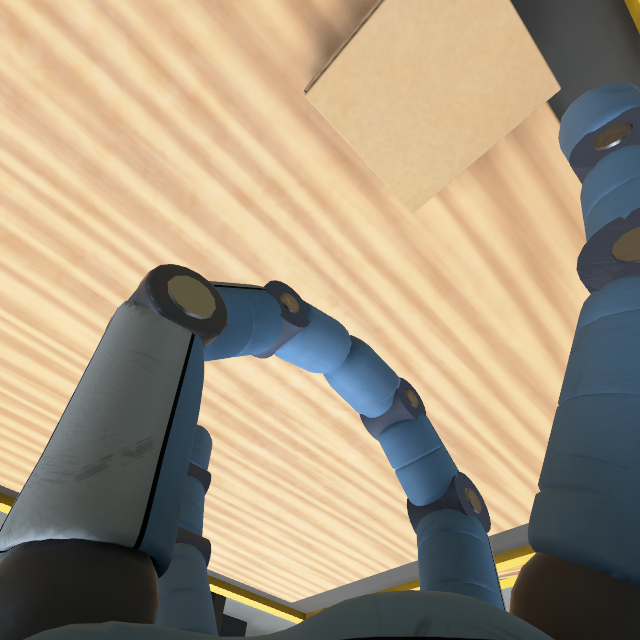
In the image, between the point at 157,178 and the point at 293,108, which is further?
the point at 157,178

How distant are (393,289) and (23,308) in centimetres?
59.2

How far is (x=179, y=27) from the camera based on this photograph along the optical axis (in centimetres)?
40.0

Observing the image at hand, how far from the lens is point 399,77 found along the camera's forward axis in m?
0.334

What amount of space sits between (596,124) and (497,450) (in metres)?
0.826

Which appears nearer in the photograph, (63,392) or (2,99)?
(2,99)

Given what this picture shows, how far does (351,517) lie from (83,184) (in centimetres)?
90.8

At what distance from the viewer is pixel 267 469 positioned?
0.869 m

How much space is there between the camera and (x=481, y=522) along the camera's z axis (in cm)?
11.1

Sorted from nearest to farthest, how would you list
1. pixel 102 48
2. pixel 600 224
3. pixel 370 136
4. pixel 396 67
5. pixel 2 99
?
pixel 600 224 → pixel 396 67 → pixel 370 136 → pixel 102 48 → pixel 2 99

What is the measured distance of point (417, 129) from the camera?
35.7cm

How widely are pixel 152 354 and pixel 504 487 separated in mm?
986

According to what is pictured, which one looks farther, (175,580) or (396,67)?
(396,67)

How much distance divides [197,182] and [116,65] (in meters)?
0.141

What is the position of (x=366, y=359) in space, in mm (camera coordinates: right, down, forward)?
(14, 12, 121)

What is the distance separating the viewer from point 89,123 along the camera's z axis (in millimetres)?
459

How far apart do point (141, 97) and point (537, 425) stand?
81.8 cm

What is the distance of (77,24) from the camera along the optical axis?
0.403 m

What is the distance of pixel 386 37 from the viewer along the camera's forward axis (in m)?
0.318

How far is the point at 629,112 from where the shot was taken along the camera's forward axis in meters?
0.078

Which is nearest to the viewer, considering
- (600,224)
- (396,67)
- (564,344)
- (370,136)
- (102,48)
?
(600,224)

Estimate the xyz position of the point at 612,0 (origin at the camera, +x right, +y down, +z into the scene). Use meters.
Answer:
(0.294, -0.321, 0.391)

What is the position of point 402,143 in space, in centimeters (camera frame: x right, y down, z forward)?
(7.7, -16.5, 36.5)
